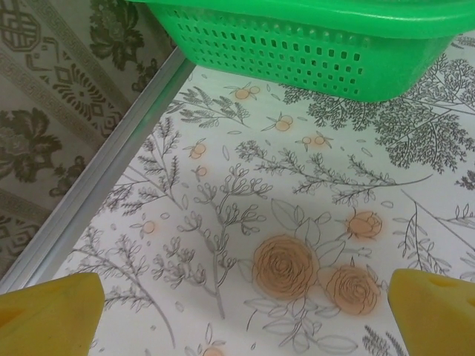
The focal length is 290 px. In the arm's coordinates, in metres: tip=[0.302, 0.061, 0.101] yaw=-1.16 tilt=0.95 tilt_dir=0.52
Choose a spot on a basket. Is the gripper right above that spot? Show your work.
Basket: pixel (357, 50)
Where the gripper would land: (268, 305)
Gap right in the picture ≈ 0.061 m
Gap up in the picture ≈ 0.123 m
Picture right, in the arm's axes = (cos(yaw), sin(yaw)) = (cos(-1.16), sin(-1.16)) = (0.399, -0.917)
Picture up, in the arm's axes = (-sin(yaw), cos(yaw)) = (0.917, 0.399)
Move = gap right × picture right + gap up × picture up = 0.061 × (0.399, -0.917) + 0.123 × (0.917, 0.399) = (0.137, -0.007) m
New position = tip + move = (0.302, 0.061) + (0.137, -0.007) = (0.439, 0.054) m
Distance to move = √(0.137² + (-0.007)²) = 0.137 m
Lined up (within 0.02 m)? 0.137 ≥ 0.02, so no
